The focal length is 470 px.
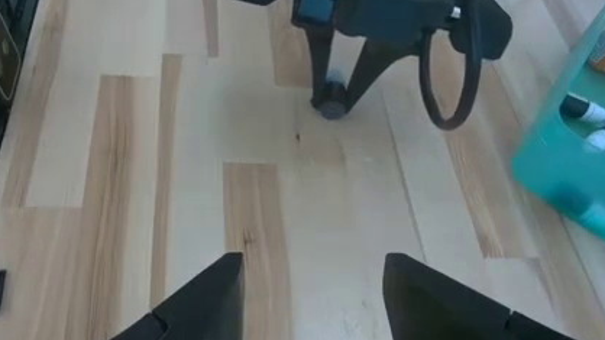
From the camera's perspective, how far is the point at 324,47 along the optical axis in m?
0.334

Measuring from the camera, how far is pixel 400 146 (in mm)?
367

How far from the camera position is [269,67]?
0.382 meters

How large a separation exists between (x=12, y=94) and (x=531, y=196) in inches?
15.01

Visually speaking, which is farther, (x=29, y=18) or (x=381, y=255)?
(x=29, y=18)

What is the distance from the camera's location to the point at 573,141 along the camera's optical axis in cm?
32.3

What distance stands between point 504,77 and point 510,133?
0.224 ft

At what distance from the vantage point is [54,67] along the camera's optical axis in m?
0.332

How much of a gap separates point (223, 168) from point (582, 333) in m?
0.261

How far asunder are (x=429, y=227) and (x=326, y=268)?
84 mm

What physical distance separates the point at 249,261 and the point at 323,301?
0.051 metres

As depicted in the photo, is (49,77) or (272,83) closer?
(49,77)

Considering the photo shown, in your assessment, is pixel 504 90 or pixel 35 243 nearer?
pixel 35 243

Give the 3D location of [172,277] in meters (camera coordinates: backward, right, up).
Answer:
(-0.270, -0.076, -0.063)

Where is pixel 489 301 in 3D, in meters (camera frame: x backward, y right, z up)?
(-0.080, 0.031, -0.022)

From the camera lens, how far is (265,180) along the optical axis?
32.2 centimetres

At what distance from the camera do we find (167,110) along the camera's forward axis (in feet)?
1.098

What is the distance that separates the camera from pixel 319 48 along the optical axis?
335mm

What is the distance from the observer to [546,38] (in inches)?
19.50

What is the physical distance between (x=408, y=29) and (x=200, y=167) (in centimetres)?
15.6

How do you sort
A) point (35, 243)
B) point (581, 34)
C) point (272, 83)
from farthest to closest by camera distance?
1. point (581, 34)
2. point (272, 83)
3. point (35, 243)

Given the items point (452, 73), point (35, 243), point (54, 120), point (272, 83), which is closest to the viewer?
point (35, 243)

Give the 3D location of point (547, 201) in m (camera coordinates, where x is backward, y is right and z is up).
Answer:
(-0.370, 0.186, -0.025)
